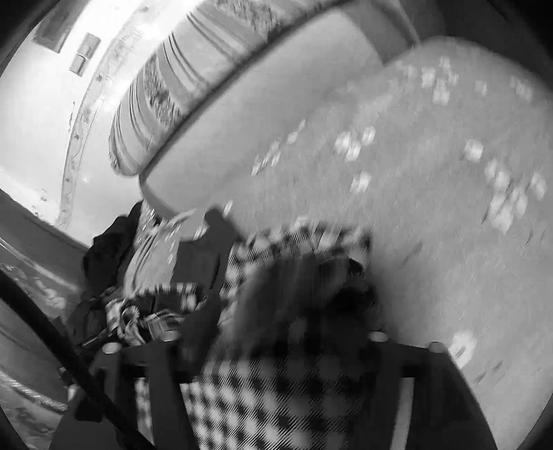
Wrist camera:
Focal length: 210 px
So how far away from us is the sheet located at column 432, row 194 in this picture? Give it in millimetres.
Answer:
About 139 mm.
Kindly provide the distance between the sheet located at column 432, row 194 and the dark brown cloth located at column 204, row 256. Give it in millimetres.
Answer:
About 299 mm.
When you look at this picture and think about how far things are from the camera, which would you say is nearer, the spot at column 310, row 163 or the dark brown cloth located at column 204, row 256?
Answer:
The spot at column 310, row 163.
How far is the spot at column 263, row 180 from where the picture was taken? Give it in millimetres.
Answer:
About 329 mm.
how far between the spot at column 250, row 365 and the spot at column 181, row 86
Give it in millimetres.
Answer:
About 463 mm.
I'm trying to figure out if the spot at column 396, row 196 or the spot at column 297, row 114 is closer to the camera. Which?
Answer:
The spot at column 396, row 196.
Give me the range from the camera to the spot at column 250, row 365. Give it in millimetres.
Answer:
About 148 mm.
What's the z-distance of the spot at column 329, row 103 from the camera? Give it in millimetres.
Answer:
About 303 mm.
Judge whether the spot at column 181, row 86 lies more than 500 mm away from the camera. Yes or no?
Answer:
No.
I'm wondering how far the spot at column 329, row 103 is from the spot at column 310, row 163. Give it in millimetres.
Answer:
About 146 mm.
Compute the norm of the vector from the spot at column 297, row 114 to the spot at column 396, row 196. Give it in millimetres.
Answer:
About 283 mm.
